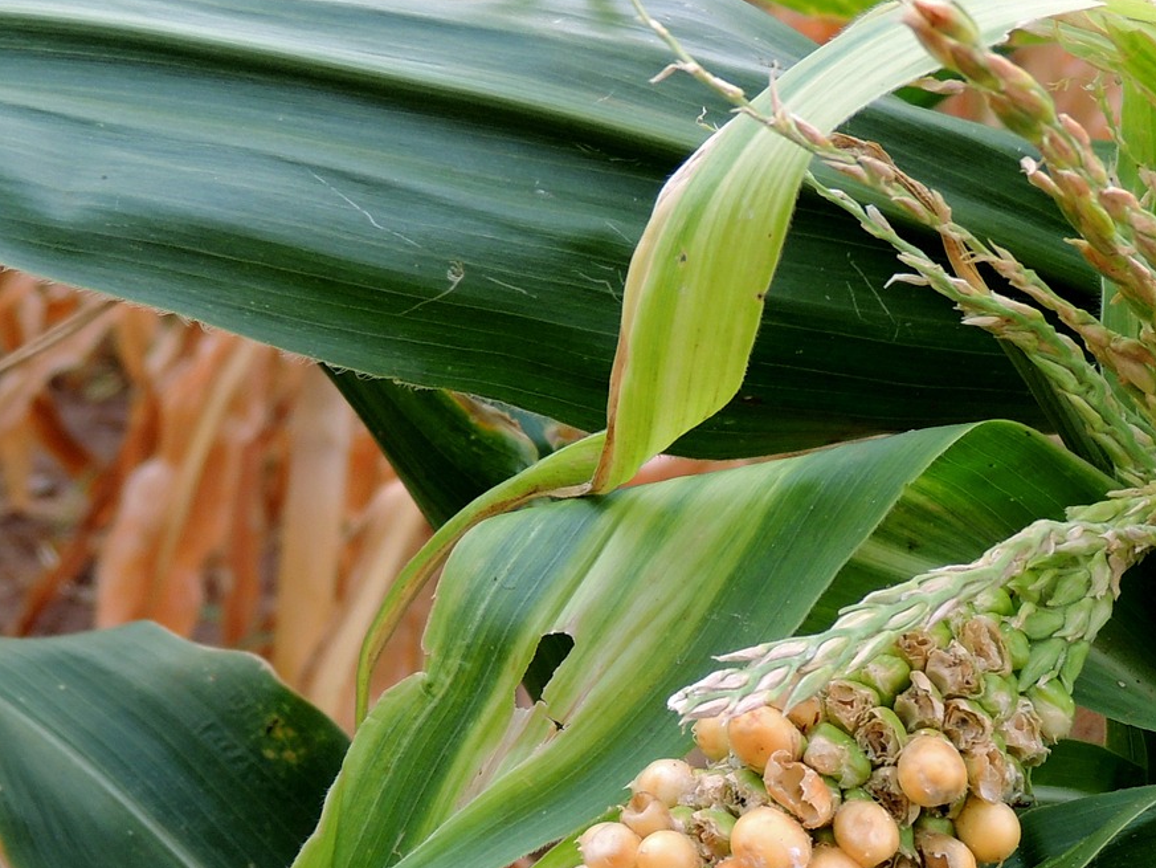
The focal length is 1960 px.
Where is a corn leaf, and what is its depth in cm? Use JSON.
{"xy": [687, 619], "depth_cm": 25.8}
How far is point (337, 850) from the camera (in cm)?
26.3
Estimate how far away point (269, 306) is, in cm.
30.1
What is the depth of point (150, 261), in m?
0.298
